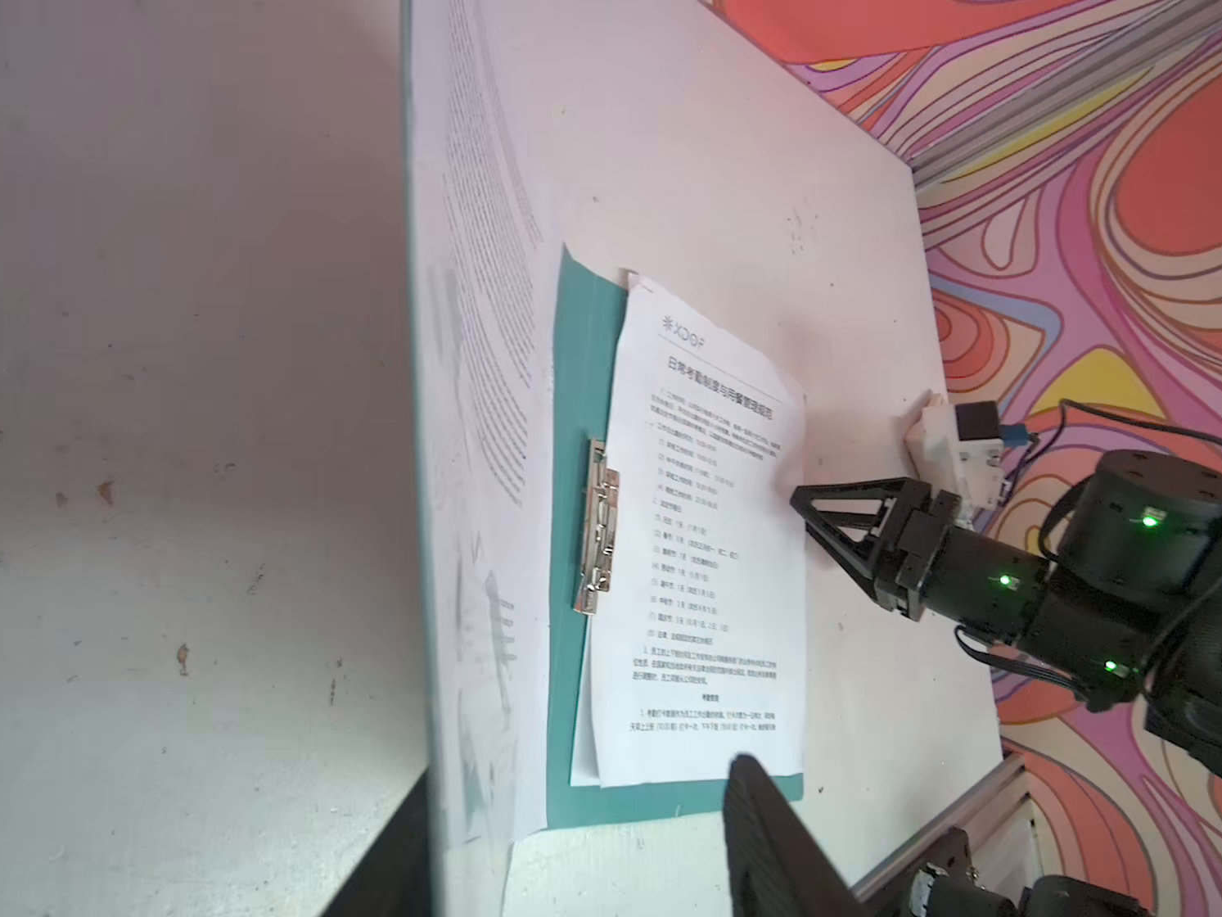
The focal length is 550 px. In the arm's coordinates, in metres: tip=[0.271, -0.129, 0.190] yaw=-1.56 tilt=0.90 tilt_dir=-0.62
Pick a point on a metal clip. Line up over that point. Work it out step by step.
Metal clip: pixel (598, 540)
Going straight down, the gripper lands at: (329, 690)
Gap right in the picture ≈ 0.143 m
Gap up in the picture ≈ 0.068 m
Picture right, in the arm's axes = (cos(yaw), sin(yaw)) = (cos(-1.56), sin(-1.56)) = (0.011, -1.000)
Picture up, in the arm's axes = (-sin(yaw), cos(yaw)) = (1.000, 0.011)
Move = gap right × picture right + gap up × picture up = 0.143 × (0.011, -1.000) + 0.068 × (1.000, 0.011) = (0.070, -0.142) m
Goal = tip + move = (0.271, -0.129) + (0.070, -0.142) = (0.341, -0.271) m
Length of the move = √(0.070² + (-0.142)²) = 0.158 m
Lined up before moving (within 0.02 m)? 0.158 ≥ 0.02, so no
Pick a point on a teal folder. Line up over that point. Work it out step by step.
Teal folder: pixel (588, 325)
Going straight down, the gripper lands at: (329, 690)
Gap right in the picture ≈ 0.134 m
Gap up in the picture ≈ 0.195 m
Picture right, in the arm's axes = (cos(yaw), sin(yaw)) = (cos(-1.56), sin(-1.56)) = (0.011, -1.000)
Picture up, in the arm's axes = (-sin(yaw), cos(yaw)) = (1.000, 0.011)
Move = gap right × picture right + gap up × picture up = 0.134 × (0.011, -1.000) + 0.195 × (1.000, 0.011) = (0.196, -0.132) m
Goal = tip + move = (0.271, -0.129) + (0.196, -0.132) = (0.467, -0.261) m
Length of the move = √(0.196² + (-0.132)²) = 0.236 m
Lined up before moving (within 0.02 m)? 0.236 ≥ 0.02, so no
